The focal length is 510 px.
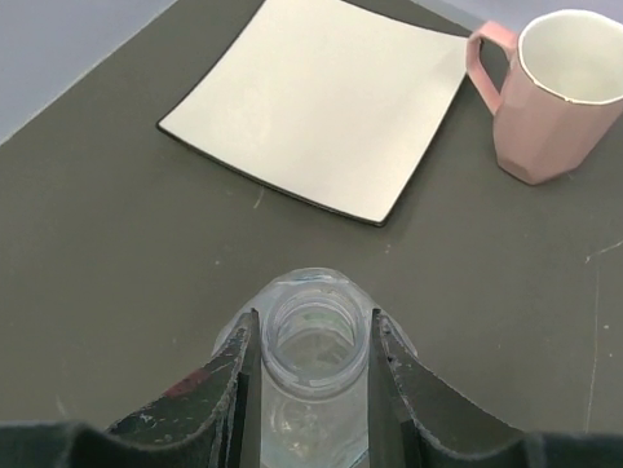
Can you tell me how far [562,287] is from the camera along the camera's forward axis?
1.218ft

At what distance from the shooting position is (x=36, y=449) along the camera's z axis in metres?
0.03

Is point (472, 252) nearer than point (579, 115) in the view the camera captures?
No

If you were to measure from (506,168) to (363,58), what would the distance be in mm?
165

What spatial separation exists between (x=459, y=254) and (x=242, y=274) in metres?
0.17

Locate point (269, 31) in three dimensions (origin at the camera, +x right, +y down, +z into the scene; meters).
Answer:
(-0.039, -0.192, 0.491)

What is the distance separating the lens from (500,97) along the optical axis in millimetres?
380

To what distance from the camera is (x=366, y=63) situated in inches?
18.35

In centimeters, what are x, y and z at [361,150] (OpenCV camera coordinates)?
(4.2, -6.9, 42.4)

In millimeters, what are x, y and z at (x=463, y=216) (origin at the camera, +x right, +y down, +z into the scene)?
(123, -14, 405)

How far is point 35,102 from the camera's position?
0.51m

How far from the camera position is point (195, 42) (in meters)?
0.52

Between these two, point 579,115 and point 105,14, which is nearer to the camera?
point 579,115

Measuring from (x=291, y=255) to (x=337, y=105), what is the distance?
143 mm

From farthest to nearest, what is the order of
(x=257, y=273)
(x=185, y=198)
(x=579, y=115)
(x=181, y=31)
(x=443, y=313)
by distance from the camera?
(x=181, y=31), (x=185, y=198), (x=257, y=273), (x=443, y=313), (x=579, y=115)

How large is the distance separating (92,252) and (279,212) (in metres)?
0.16

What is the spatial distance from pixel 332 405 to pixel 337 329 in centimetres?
2.5

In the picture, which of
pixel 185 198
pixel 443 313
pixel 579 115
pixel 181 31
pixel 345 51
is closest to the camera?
pixel 579 115

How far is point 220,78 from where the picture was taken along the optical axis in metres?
0.47

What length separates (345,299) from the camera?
0.575ft

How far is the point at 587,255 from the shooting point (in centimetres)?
38.1

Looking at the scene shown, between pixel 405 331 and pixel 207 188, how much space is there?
20.4cm
